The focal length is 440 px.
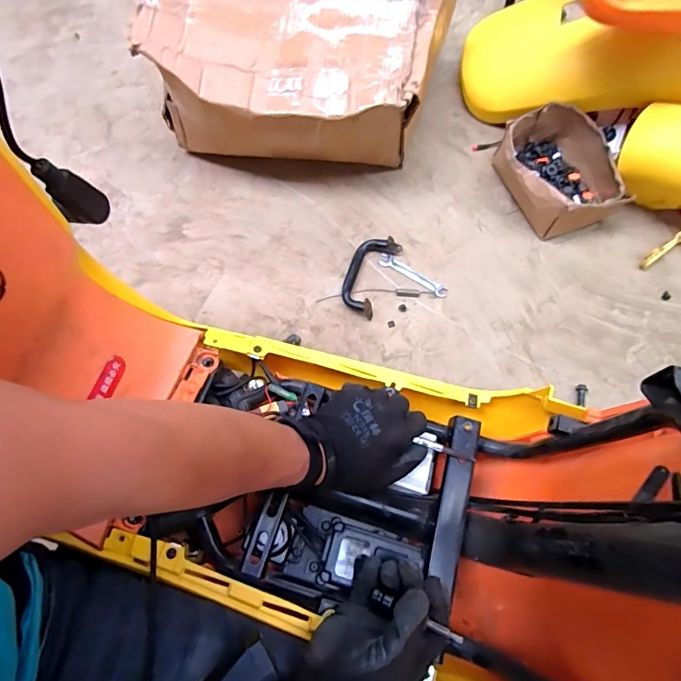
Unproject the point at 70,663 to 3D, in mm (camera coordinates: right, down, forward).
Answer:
(-206, 247, 332)

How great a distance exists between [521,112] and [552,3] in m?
0.218

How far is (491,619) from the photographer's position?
44.8 centimetres

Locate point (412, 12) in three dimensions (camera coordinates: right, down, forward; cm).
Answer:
(11.1, -50.2, 66.6)

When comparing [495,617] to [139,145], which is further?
[139,145]

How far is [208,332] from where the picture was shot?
1.637 feet

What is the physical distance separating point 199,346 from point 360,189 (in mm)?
491

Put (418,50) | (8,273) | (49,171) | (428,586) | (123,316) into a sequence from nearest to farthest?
(8,273), (49,171), (428,586), (123,316), (418,50)

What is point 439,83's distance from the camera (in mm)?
909

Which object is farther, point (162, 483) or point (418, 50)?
point (418, 50)

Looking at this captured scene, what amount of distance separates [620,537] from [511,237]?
2.032 feet

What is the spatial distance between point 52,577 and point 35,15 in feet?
3.862

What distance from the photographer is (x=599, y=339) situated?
0.741m

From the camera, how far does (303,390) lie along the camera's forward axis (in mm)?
501

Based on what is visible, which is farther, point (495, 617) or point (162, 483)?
point (495, 617)

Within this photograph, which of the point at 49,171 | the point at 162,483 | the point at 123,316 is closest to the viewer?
the point at 162,483

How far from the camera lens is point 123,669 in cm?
33.8

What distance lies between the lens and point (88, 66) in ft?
3.073

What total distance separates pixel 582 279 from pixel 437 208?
28.5 centimetres

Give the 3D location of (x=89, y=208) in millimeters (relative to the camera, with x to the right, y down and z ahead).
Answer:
(-214, -112, 370)

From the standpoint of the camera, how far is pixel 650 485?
29.0cm

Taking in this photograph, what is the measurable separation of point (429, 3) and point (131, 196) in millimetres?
617

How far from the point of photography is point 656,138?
0.701 meters
